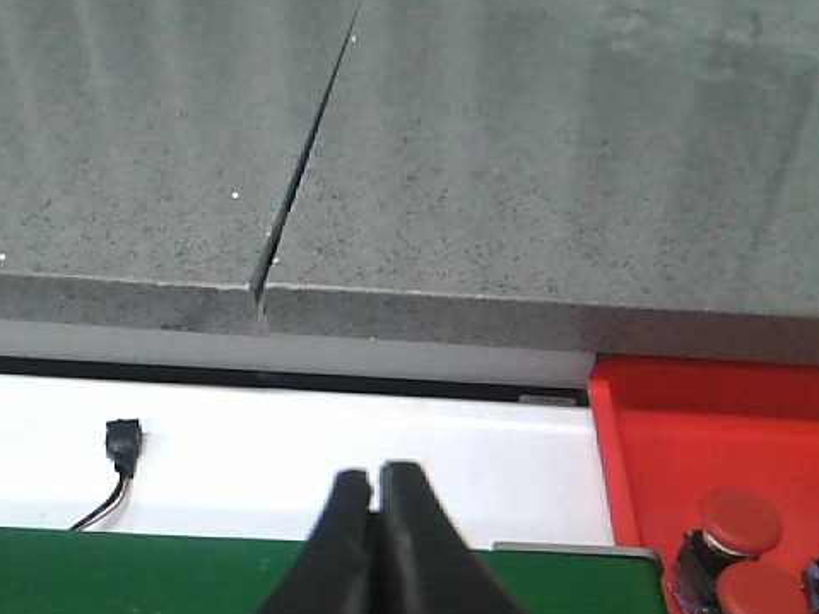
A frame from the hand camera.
The real width of the red button @ column 739, row 519 is roughly 36 mm.
Of the red button @ column 739, row 519 and the red tray @ column 807, row 436, the more remote from the camera is the red tray.
The small black connector @ column 123, row 433 has a depth from the camera of 534 mm.
